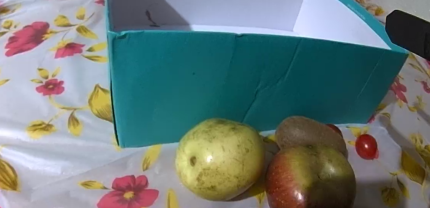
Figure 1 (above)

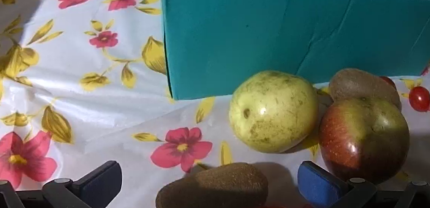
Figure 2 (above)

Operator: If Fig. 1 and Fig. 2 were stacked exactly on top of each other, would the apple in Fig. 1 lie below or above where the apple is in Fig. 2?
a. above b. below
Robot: b. below
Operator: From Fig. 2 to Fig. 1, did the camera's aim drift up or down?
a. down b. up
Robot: b. up
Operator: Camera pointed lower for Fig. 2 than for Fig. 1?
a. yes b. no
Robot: a. yes
